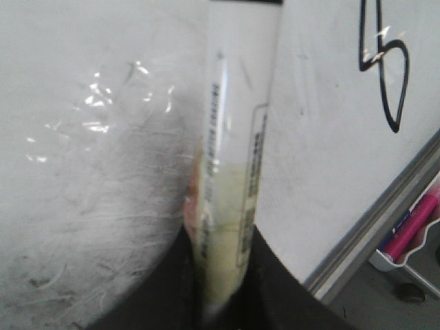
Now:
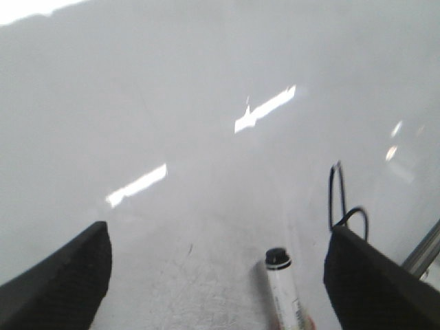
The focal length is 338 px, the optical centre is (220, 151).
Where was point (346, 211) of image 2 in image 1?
[383, 43]
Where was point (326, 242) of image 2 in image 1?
[355, 86]
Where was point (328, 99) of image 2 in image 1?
out of view
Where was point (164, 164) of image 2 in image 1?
out of view
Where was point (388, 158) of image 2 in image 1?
out of view
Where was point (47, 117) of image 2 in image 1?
out of view
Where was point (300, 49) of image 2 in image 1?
out of view
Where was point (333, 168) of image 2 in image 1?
out of view
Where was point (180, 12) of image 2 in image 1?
out of view
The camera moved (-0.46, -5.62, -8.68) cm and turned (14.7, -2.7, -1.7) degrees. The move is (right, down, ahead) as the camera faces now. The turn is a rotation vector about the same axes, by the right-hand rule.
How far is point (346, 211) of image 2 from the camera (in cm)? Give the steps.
Match in image 1: (383, 43)
Lens distortion: small
Corrected for the turn = (383, 43) rotated by (-14.7, 2.7, 1.7) degrees = (397, 137)
Shift in y = 137 - 211 = -74 px
Pixels from centre = 137 - 151 = -14 px
Depth = (focal length · move down - pixels from centre · move ahead) / shift = (338 · (-5.62) - (-14) · (-8.68)) / (-74) = (-1899.56 - 121.52) / (-74) = -2021.08 / (-74) = 27.3 cm
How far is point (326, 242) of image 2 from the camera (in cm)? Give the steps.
Match in image 1: (355, 86)
Lens distortion: small
Corrected for the turn = (355, 86) rotated by (-14.7, 2.7, 1.7) degrees = (372, 177)
Shift in y = 177 - 242 = -65 px
Pixels from centre = 177 - 151 = 26 px
Depth = (focal length · move down - pixels from centre · move ahead) / shift = (338 · (-5.62) - 26 · (-8.68)) / (-65) = (-1899.56 - (-225.68)) / (-65) = -1673.88 / (-65) = 25.8 cm
